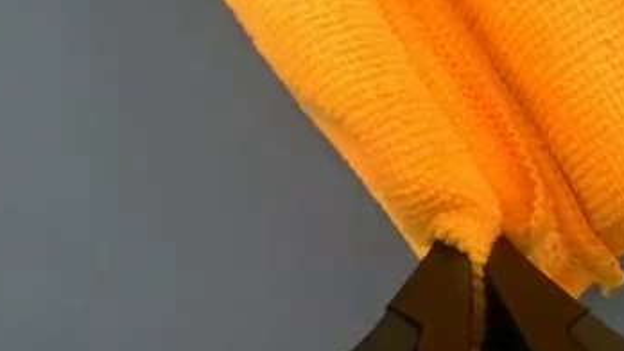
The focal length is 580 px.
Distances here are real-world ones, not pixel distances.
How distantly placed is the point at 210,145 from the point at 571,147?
82mm

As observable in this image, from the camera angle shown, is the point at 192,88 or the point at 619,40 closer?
the point at 619,40

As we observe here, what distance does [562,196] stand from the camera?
0.111 meters

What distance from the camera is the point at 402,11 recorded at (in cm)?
12.3

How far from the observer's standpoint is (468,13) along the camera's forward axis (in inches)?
4.71

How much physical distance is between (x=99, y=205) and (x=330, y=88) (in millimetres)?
74

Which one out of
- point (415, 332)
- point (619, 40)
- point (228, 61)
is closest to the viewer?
point (415, 332)

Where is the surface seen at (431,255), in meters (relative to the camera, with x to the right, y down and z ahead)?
(0.020, 0.013, 0.094)

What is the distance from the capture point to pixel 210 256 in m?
0.142

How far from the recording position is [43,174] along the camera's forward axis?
0.164 metres

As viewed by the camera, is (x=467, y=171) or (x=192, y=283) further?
(x=192, y=283)

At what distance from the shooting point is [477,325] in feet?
0.276

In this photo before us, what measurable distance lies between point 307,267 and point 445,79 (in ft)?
0.167

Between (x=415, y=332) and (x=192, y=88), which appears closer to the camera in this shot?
(x=415, y=332)

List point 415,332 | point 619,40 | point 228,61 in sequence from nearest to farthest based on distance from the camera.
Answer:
point 415,332
point 619,40
point 228,61

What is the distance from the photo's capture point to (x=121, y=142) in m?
0.154

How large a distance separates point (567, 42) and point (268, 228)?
0.076m

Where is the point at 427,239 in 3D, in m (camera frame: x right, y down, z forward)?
(0.021, 0.012, 0.106)

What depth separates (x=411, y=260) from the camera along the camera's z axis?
0.399 feet

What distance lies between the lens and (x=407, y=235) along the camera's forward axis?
11.1 cm

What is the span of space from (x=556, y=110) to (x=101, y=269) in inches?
4.54

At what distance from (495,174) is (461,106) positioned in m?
0.016

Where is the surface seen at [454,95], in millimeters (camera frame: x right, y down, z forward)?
(30, -17, 118)
